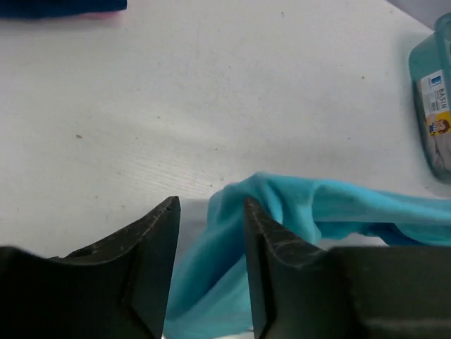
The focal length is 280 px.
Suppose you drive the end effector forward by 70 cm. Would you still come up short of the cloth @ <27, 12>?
no
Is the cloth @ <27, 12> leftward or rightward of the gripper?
left
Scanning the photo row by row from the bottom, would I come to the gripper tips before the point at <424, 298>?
no
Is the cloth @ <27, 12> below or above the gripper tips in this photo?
above
